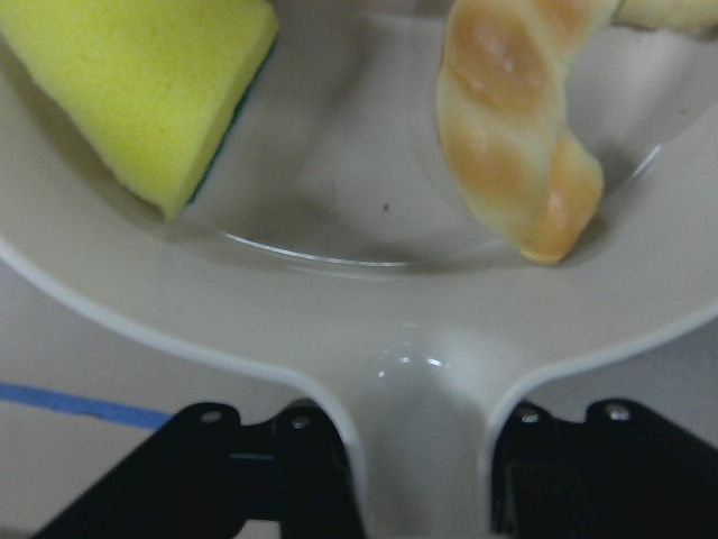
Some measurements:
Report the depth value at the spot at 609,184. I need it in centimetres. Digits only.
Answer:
16.1
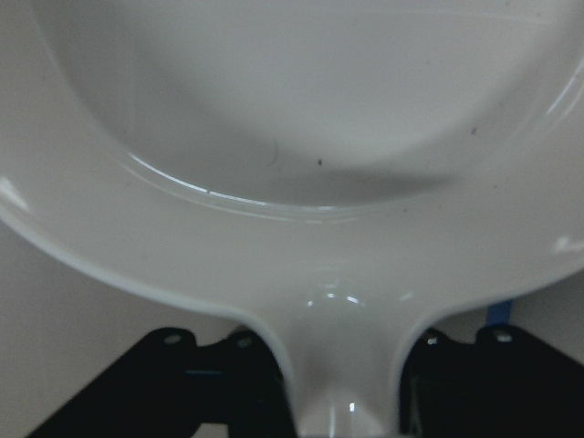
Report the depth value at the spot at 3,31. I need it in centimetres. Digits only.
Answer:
13.6
